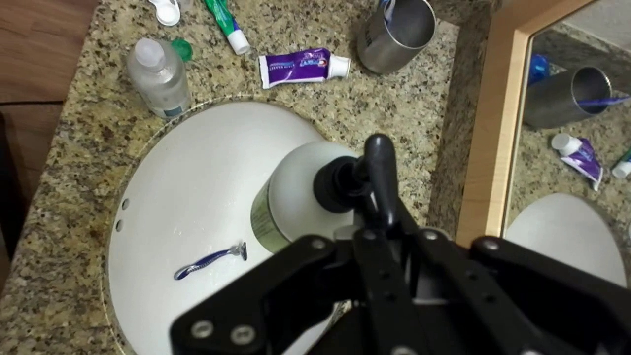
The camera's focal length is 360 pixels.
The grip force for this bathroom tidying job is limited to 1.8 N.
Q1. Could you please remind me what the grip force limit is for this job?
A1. The grip force limit is 1.8 N.

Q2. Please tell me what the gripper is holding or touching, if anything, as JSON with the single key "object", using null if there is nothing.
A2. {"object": "bottle with a black pump top"}

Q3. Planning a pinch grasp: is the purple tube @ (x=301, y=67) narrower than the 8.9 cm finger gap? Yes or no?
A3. yes

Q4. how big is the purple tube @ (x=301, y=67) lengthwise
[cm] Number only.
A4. 13.4

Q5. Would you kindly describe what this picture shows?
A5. A black gripper reaches over a white sink set in a speckled stone counter, with a pump bottle, a razor, tubes, a clear bottle, a metal cup and a wood-framed mirror in view.

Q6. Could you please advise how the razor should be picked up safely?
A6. By the handle, avoiding the blades.

